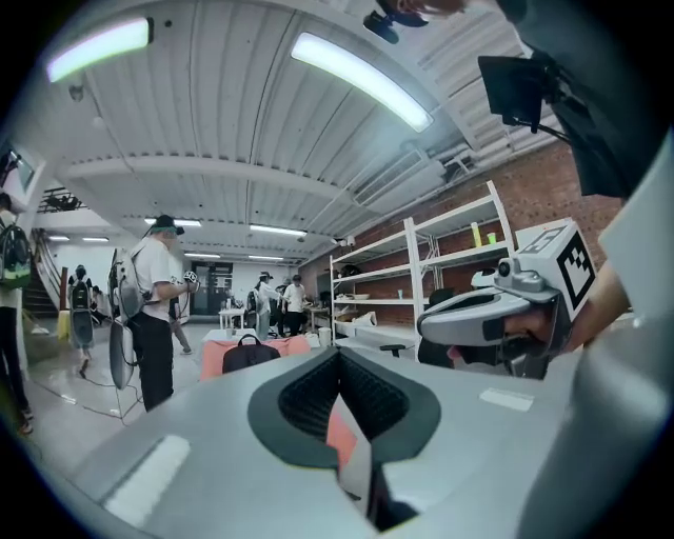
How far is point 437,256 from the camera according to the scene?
6.607ft

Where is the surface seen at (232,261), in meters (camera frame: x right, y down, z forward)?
(-4.034, -0.271, 5.558)

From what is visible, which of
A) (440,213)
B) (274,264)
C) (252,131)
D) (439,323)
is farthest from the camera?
(274,264)

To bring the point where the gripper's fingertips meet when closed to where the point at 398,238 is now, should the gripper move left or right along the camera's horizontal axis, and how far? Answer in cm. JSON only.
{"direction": "right", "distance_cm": 85.1}

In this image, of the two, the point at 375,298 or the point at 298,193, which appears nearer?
the point at 298,193

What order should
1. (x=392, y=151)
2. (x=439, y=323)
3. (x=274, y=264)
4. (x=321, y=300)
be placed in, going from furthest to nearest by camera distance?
(x=274, y=264) > (x=321, y=300) > (x=392, y=151) > (x=439, y=323)

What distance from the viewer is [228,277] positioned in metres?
5.394

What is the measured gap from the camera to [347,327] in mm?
3876

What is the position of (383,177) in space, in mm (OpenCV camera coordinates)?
(674, -1285, 2006)

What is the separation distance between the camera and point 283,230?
3267mm

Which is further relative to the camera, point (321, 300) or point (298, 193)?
point (321, 300)

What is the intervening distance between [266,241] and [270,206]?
84.50 inches

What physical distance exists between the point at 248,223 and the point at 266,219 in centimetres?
57.0

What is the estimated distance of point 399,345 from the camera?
135.1cm

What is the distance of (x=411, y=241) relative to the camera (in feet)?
5.878

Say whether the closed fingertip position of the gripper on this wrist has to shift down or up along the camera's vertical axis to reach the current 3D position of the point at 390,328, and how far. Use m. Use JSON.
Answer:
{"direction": "down", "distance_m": 0.881}

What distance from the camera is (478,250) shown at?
113.6 cm

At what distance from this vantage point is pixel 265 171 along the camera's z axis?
6.336ft

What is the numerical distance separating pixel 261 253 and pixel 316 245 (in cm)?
204.7

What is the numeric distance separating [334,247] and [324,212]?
60.75 inches

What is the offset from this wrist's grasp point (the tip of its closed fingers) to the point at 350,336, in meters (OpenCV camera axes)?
(0.343, 1.617, 3.609)

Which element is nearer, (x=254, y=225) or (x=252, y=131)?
(x=252, y=131)

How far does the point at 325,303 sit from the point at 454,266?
347.1 centimetres

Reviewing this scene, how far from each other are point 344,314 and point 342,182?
2.362 m

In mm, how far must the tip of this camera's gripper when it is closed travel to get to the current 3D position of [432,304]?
1493

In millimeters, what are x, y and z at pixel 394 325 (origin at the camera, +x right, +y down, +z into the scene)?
(970, 953, 2465)

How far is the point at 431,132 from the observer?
4.470 feet
